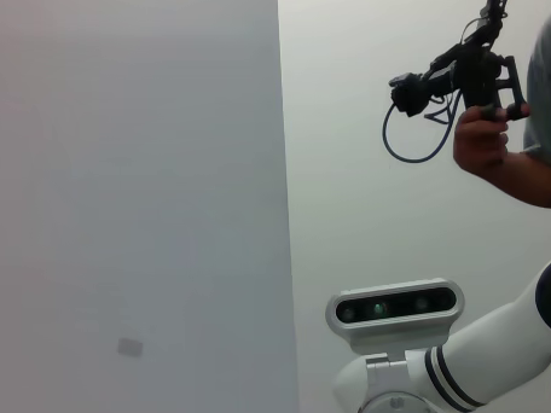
Q1. What depth would a depth sensor at the camera report for the surface at x=96, y=32?
A) 493 millimeters
B) 900 millimeters
A1. B

Q2. Give the depth of the surface at x=125, y=137 relative to the camera.
A) 3620 millimeters
B) 7328 millimeters
C) 1788 millimeters
D) 883 millimeters
A2. D

Q3. What's the depth to the surface at x=179, y=162?
A) 884 millimeters
B) 1260 millimeters
A3. A

Q4. So how far away from us is the surface at x=214, y=39 in this picture?
A) 1491 millimeters
B) 911 millimeters
A4. B

Q5. depth of the surface at x=47, y=51
A) 891 millimeters
B) 1834 millimeters
A5. A

Q6. please estimate depth for the surface at x=5, y=249
A) 846 millimeters
B) 1425 millimeters
A6. A

